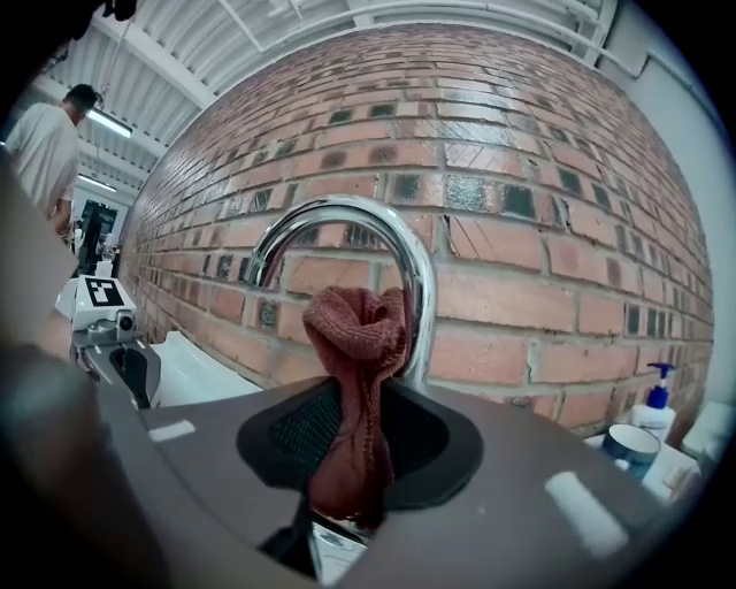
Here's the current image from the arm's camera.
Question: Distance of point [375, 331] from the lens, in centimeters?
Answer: Roughly 8.2 centimeters

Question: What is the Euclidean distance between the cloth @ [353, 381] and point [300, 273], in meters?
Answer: Roughly 0.164 meters

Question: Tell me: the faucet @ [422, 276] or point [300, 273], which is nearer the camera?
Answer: The faucet @ [422, 276]

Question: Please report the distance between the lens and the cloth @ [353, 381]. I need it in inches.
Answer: Roughly 3.7 inches

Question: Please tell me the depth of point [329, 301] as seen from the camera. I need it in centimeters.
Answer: Roughly 10.0 centimeters

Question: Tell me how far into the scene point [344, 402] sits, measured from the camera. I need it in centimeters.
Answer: Roughly 9.4 centimeters

